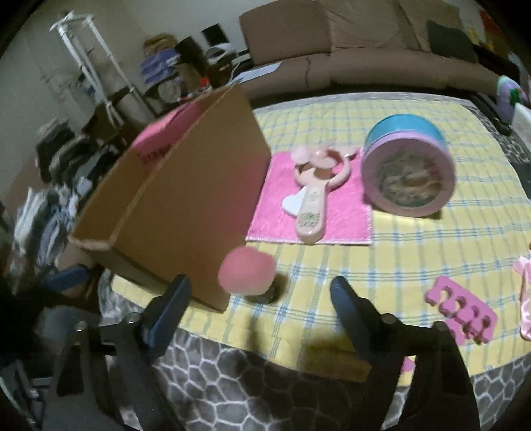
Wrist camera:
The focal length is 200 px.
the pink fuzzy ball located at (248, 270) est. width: 45mm
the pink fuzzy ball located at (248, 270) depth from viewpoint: 157mm
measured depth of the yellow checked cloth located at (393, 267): 170mm
